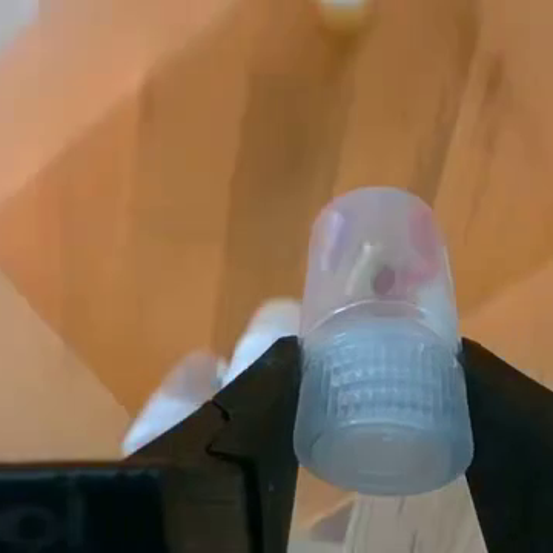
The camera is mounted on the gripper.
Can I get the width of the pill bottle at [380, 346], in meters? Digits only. 0.03
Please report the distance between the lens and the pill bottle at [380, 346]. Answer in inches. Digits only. 4
